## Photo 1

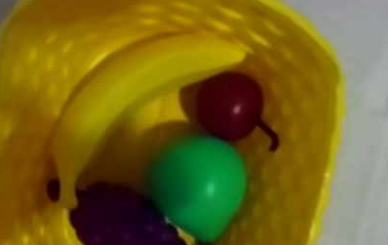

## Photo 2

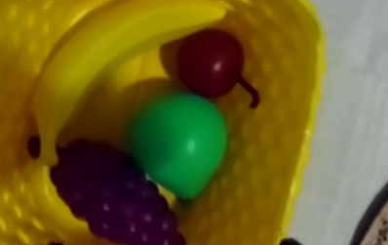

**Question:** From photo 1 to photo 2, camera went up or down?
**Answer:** Down.

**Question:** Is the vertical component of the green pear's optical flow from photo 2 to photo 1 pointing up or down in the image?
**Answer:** Down.

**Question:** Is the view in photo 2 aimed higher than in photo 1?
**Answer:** No.

